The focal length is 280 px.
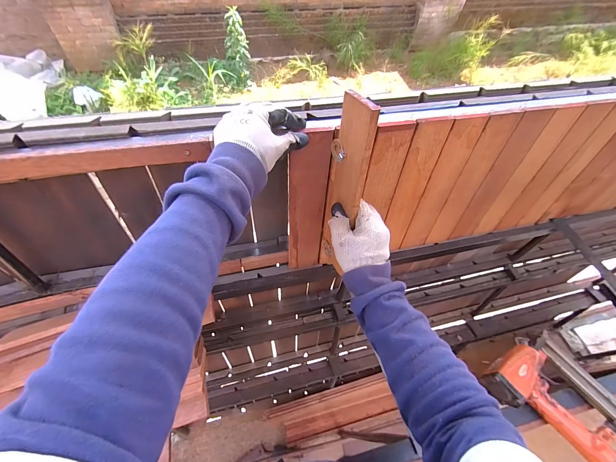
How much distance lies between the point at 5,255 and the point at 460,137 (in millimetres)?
811

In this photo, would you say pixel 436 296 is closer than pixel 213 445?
Yes

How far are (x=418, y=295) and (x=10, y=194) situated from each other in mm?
950

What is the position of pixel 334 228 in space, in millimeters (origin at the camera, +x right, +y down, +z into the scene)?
(42, -5, 453)

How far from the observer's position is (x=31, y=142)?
0.366 m

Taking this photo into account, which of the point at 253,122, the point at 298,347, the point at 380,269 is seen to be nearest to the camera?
the point at 253,122

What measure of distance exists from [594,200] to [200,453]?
4.932 ft

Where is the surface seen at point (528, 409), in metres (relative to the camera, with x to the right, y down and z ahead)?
(0.393, 0.318, 0.525)

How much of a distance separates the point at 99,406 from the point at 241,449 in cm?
118.4

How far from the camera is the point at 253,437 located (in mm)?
1121

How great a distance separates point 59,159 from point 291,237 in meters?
0.373

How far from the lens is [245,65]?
2.516 metres

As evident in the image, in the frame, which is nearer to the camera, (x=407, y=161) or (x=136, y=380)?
(x=136, y=380)

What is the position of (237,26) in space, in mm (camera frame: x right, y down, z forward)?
(-582, -1679, 2264)

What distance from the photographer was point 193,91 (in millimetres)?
2466

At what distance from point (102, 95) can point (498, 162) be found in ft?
8.903

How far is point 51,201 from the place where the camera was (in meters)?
0.462

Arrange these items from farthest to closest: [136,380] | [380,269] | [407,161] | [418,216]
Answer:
[418,216] > [407,161] > [380,269] > [136,380]

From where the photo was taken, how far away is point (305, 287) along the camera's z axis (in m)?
0.785

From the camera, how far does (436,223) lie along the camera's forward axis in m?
0.652

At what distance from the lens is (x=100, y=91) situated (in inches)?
83.67

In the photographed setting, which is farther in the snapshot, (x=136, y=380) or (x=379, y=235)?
(x=379, y=235)

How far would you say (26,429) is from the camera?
0.155 meters
